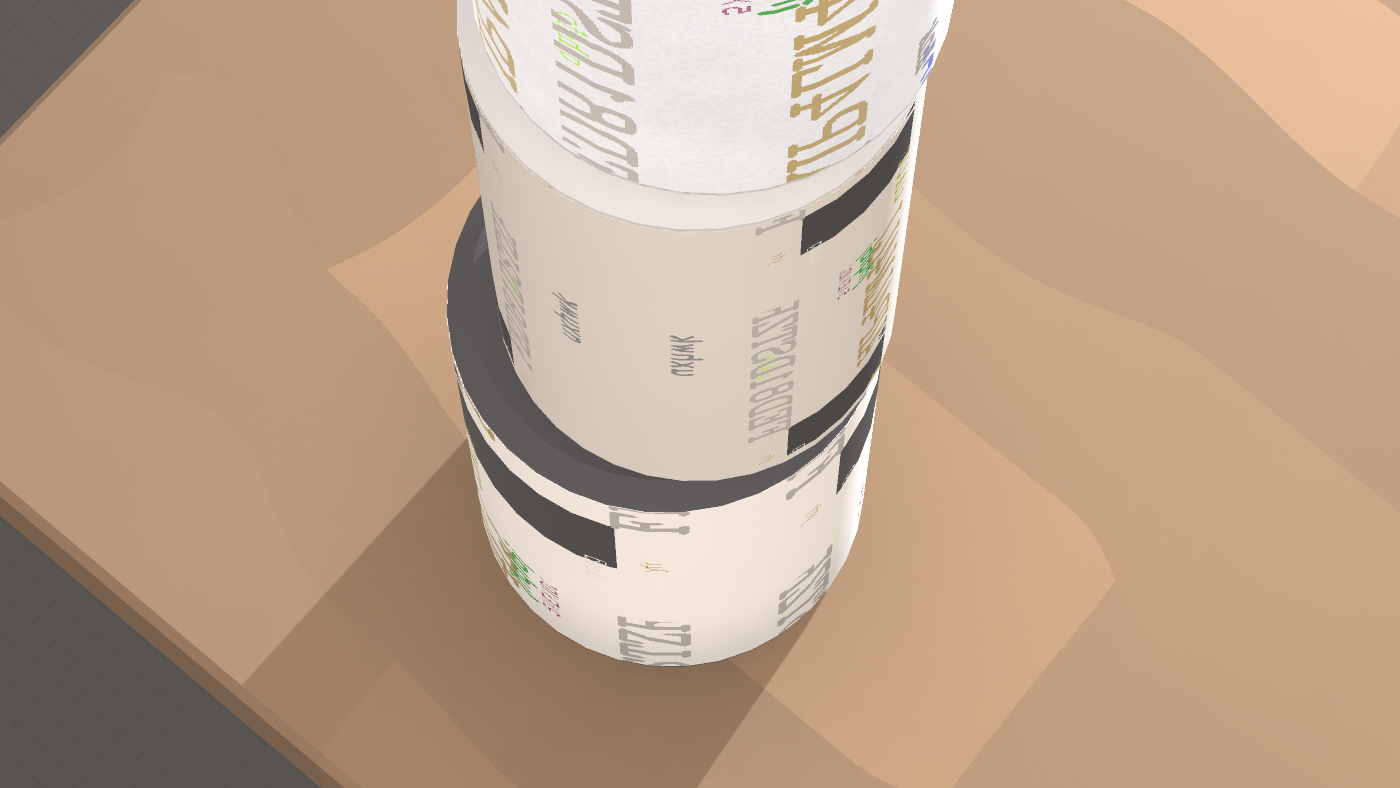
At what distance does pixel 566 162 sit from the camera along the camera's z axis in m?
0.524

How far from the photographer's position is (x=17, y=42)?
1751 millimetres

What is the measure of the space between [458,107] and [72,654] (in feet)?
3.037

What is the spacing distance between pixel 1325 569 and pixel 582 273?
0.796 ft

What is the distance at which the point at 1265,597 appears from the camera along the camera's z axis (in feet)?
2.441

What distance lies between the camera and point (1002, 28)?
2.566 ft

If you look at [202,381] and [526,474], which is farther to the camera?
[202,381]

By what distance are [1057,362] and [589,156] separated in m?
0.259

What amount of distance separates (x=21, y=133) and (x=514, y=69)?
288 mm

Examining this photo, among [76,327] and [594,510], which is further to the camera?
[76,327]

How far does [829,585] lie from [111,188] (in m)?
0.165

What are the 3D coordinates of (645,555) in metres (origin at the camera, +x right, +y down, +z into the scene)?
(-0.009, 0.028, 0.664)

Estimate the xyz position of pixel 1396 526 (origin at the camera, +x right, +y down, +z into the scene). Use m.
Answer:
(0.135, 0.026, 0.749)

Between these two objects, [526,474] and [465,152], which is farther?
[465,152]

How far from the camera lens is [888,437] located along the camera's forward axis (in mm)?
754

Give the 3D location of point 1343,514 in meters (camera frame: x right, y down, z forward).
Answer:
(0.124, 0.023, 0.749)

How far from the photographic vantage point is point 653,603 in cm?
69.3

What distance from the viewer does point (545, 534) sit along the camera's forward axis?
0.675 meters

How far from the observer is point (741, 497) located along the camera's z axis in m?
0.640

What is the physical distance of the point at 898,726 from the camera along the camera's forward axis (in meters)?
0.736

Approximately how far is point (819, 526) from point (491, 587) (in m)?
0.085
